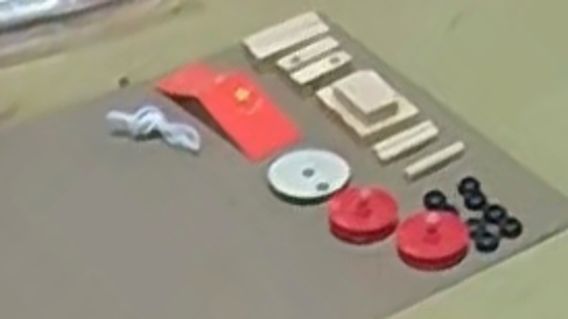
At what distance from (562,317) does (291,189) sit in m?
0.14

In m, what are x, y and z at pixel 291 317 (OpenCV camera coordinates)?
(0.003, 0.061, 0.513)

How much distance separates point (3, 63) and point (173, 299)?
22.5cm

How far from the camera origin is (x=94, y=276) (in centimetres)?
53.7

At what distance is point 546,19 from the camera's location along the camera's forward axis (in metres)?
0.69

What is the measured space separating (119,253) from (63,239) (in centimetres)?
2.5

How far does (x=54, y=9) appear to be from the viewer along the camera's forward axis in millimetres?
722

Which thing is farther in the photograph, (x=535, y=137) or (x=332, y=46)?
(x=332, y=46)

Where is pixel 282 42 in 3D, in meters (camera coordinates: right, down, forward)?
(0.000, -0.058, 0.671)

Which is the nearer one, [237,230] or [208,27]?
[237,230]

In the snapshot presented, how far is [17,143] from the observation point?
0.64 m

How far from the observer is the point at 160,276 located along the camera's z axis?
54.1cm

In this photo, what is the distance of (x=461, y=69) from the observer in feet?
2.16

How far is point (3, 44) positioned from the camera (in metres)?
0.71

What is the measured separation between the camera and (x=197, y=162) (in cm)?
61.0

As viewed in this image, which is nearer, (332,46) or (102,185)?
(102,185)

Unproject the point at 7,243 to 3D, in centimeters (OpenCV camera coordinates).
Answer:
(-11.5, 3.5, 56.1)

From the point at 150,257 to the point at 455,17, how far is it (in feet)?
0.79

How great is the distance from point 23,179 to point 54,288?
0.280ft

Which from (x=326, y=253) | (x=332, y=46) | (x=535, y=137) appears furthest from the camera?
(x=332, y=46)

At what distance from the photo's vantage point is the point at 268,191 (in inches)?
23.17

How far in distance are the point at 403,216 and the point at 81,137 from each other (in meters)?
0.16

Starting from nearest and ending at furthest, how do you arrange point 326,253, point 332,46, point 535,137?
point 326,253
point 535,137
point 332,46
